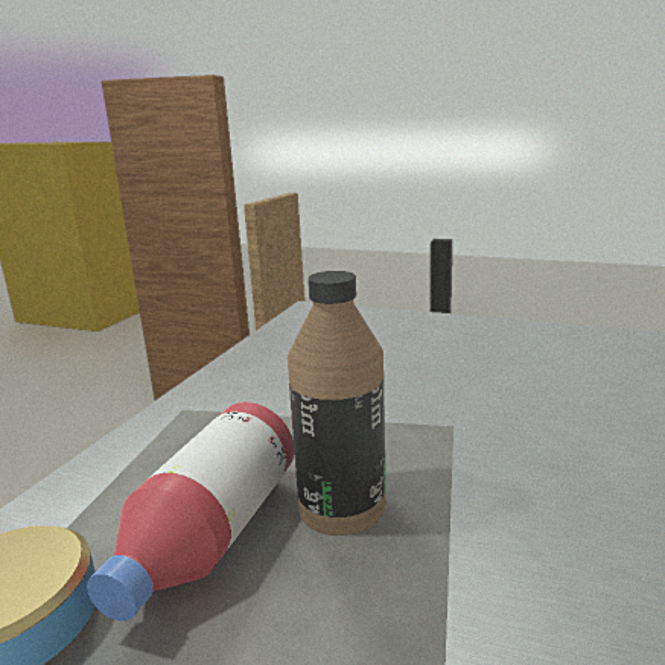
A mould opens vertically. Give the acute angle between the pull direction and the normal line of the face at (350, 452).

90°

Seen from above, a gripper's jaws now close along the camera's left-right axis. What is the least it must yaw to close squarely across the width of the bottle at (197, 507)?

22°

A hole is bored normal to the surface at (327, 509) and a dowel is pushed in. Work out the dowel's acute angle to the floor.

0°

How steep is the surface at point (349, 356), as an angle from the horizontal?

61°

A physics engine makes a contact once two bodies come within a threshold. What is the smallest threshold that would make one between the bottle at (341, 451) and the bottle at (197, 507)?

1 cm

